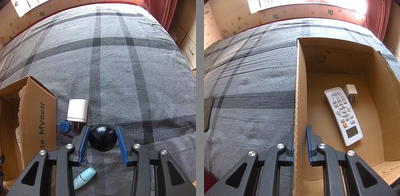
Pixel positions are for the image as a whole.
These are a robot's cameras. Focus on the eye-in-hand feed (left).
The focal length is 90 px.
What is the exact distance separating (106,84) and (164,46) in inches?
11.41

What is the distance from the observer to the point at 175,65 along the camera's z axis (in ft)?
0.70

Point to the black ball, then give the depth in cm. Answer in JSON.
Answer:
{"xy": [103, 137], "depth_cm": 10.4}

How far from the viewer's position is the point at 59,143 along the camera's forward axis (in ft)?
0.64

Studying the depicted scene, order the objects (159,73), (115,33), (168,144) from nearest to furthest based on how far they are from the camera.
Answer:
(168,144)
(159,73)
(115,33)

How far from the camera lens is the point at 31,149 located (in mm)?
107

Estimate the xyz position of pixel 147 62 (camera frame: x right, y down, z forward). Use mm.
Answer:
(143, -110, 235)

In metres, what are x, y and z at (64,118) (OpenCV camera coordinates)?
(-0.084, 0.049, 0.214)

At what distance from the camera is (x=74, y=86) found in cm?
23.7

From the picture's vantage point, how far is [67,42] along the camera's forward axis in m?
0.31

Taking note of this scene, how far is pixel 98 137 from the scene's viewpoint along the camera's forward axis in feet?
0.34

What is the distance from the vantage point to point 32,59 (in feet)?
1.02

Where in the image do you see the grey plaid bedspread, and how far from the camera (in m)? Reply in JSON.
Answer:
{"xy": [120, 68], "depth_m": 0.238}

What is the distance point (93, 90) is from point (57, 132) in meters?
0.14

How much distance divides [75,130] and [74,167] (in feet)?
0.31

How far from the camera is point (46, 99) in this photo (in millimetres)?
183

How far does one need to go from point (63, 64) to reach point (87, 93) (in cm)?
13.4

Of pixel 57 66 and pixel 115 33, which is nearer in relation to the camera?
pixel 57 66

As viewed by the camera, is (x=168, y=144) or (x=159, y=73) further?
(x=159, y=73)
